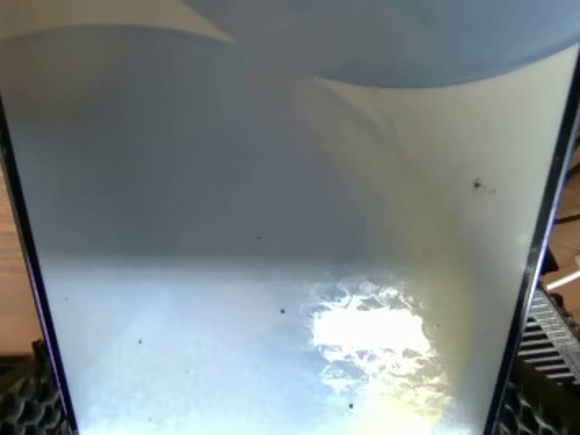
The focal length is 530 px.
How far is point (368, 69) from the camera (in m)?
0.065
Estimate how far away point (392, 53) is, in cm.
6.4
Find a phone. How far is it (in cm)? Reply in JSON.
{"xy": [285, 71], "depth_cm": 6.5}
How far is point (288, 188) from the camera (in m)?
0.072
